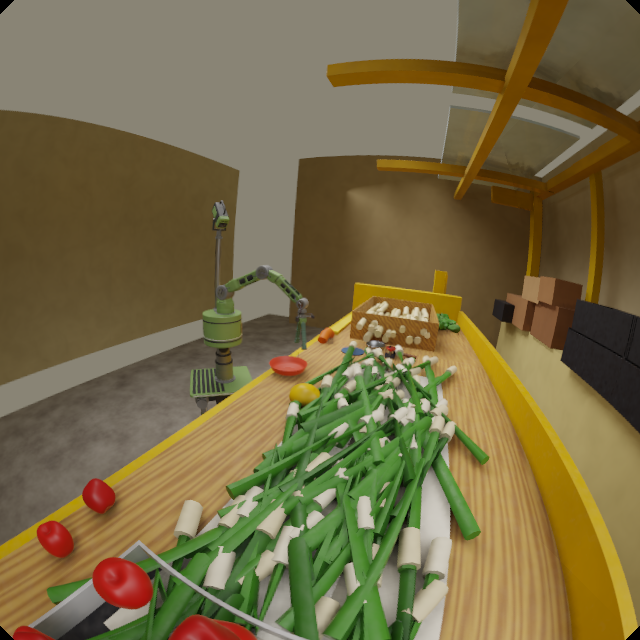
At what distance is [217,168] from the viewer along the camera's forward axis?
558.7 cm

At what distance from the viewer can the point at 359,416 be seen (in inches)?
47.33

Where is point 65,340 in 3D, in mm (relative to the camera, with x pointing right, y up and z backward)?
(-4139, -333, -2928)

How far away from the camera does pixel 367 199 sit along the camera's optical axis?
5.20 meters

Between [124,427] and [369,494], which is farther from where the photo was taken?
[124,427]

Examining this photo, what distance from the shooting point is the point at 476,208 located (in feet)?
14.53

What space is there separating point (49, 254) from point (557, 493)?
557.7cm

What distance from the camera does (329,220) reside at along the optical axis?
18.337 ft

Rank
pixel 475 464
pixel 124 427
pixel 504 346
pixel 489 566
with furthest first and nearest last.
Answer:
pixel 504 346, pixel 124 427, pixel 475 464, pixel 489 566

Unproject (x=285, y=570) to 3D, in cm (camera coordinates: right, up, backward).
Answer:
(-9.1, -66.1, -48.0)

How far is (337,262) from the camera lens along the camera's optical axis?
5726 millimetres

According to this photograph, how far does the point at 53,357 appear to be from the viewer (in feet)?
8.89

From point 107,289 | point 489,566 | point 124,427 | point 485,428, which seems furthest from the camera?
point 107,289

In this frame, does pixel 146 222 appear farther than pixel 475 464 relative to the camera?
Yes

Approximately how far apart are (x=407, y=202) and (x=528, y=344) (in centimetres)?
356.7

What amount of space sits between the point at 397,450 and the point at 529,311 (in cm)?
348.4

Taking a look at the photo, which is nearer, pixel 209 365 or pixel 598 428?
pixel 598 428

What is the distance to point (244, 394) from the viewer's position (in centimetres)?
145.2

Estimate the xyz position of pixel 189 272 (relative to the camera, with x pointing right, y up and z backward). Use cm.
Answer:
(-298.9, 108.8, -555.2)

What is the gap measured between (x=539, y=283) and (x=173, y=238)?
21.514ft

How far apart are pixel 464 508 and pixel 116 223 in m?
5.53

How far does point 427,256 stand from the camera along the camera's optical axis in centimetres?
501.9

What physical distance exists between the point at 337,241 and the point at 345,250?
0.27 meters
